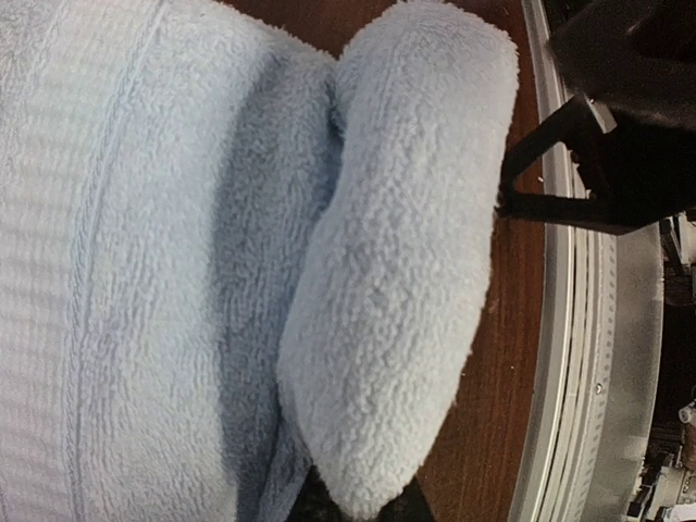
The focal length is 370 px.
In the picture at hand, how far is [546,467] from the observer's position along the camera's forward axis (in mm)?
205

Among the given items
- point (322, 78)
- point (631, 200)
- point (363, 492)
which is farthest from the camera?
point (631, 200)

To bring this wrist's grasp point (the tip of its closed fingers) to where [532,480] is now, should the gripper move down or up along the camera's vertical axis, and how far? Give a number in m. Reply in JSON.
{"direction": "down", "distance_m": 0.086}

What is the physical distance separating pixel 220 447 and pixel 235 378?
17 mm

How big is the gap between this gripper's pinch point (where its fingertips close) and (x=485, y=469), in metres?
0.106

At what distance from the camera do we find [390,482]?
0.061 meters

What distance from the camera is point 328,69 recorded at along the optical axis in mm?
104

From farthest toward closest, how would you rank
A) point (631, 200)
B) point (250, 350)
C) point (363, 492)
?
1. point (631, 200)
2. point (250, 350)
3. point (363, 492)

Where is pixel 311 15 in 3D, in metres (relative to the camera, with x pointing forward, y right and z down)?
(0.113, -0.017, -0.095)

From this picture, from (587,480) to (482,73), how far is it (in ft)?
1.165

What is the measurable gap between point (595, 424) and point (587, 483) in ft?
0.206

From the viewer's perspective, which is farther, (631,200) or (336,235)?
(631,200)

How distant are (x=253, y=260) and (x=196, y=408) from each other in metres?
0.039

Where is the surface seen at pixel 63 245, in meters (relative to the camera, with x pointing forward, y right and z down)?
(0.062, -0.064, -0.006)

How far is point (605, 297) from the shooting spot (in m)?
0.271

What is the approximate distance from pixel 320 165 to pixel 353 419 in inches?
2.71

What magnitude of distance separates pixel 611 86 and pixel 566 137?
0.355 ft

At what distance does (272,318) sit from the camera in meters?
0.087

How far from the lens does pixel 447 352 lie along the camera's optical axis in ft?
0.220

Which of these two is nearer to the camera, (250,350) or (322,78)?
(250,350)

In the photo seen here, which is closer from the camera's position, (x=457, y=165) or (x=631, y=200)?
(x=457, y=165)

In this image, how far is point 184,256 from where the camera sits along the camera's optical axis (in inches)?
3.14

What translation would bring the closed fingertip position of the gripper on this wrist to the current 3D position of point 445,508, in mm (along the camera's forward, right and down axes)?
(51, 40, 58)

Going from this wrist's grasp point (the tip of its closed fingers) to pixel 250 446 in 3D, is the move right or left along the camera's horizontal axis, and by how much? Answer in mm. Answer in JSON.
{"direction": "left", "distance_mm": 27}

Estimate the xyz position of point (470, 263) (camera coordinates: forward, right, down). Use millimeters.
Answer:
(70, 22, -2)

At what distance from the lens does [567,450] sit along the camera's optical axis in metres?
0.228

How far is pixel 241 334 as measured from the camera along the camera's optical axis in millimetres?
82
